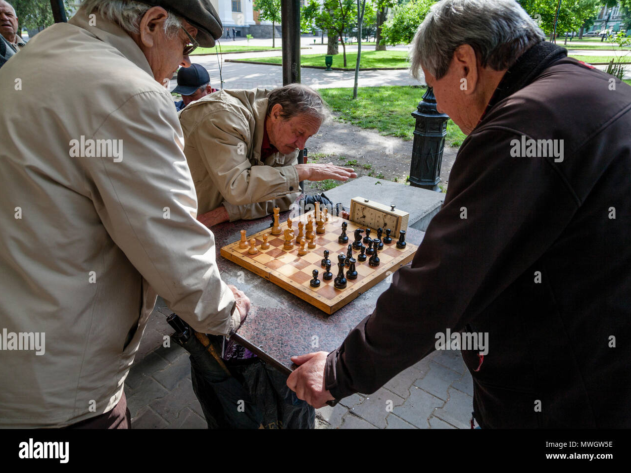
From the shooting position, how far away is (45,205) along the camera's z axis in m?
1.15

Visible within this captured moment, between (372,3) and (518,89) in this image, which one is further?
(372,3)

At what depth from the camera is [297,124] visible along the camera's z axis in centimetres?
272

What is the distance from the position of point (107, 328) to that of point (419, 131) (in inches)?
179

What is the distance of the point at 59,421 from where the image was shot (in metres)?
1.25

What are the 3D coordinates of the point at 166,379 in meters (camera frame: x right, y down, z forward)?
(-1.22, 1.17, 3.16)

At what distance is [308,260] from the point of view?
2.18 metres

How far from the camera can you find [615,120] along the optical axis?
104cm

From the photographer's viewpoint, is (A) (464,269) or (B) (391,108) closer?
(A) (464,269)

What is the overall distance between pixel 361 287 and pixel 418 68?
1.02 metres

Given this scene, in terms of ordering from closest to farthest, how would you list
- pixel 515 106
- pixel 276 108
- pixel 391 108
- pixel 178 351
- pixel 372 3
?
pixel 515 106 < pixel 276 108 < pixel 178 351 < pixel 391 108 < pixel 372 3

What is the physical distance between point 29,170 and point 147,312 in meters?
0.64

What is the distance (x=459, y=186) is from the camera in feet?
3.80

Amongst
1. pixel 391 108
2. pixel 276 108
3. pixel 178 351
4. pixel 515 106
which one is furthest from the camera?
pixel 391 108

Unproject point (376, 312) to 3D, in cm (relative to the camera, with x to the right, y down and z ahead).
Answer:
(21, 26, 132)

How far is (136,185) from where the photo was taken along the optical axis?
1179 mm

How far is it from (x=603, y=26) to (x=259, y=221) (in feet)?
198

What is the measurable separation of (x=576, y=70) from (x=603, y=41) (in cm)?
4563

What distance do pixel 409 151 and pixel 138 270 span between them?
7.72 m

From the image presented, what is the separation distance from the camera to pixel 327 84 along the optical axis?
14.9m

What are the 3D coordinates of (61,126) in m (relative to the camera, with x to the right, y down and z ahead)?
(-0.73, -0.32, 1.12)

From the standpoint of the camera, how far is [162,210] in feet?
4.05

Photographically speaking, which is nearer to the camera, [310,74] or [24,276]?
[24,276]
